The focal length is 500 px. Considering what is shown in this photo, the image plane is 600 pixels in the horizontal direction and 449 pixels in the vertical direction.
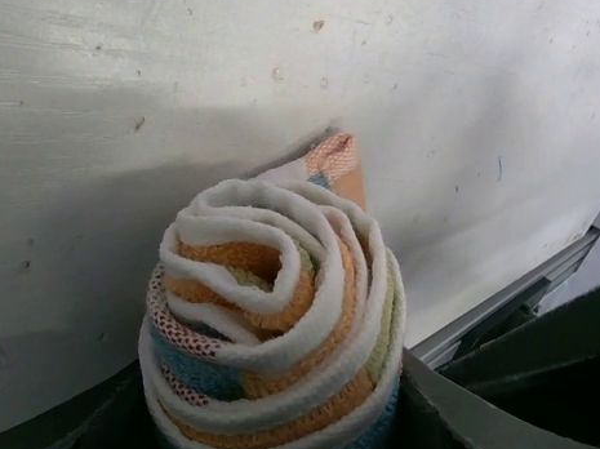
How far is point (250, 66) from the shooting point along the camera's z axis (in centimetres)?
11.4

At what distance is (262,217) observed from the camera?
0.320 ft

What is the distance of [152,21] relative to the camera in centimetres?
9.3

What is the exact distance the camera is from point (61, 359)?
4.67 inches

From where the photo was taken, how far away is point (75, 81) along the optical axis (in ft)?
0.29

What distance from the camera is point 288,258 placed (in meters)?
0.09

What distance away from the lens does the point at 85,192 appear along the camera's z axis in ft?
0.33

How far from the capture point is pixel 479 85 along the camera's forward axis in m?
0.20

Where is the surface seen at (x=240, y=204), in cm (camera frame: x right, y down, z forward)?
(-1.2, -0.4, 10.4)

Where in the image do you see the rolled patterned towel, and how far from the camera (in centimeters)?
(274,378), 8.5 centimeters

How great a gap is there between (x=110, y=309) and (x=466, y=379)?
118 millimetres

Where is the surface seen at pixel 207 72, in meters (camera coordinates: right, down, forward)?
(-0.019, -0.032, 0.107)

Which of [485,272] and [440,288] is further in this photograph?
[485,272]

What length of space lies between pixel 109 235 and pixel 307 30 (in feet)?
0.21

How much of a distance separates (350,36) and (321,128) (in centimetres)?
2.5

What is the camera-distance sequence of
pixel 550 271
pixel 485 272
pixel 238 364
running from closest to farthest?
1. pixel 238 364
2. pixel 485 272
3. pixel 550 271

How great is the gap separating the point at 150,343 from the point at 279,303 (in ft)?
0.10

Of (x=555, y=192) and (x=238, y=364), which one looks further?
(x=555, y=192)
